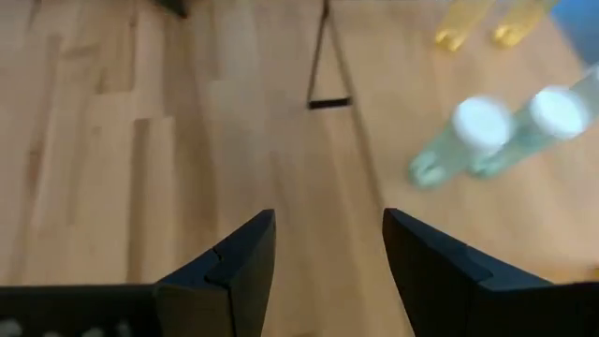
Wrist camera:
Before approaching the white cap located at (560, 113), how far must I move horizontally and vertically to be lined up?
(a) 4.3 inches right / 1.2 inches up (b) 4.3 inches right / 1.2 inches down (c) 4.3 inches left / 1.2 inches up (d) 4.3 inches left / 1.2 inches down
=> (a) 4.3 inches right / 1.2 inches up
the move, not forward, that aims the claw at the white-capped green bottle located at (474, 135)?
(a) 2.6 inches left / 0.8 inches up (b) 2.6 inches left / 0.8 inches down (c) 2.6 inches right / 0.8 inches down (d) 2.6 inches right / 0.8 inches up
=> (d) 2.6 inches right / 0.8 inches up
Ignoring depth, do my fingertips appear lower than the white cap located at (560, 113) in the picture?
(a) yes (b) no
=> (a) yes
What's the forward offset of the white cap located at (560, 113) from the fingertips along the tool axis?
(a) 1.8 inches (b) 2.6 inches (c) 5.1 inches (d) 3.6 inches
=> (a) 1.8 inches
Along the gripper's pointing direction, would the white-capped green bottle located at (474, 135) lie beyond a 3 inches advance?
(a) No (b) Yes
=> (a) No
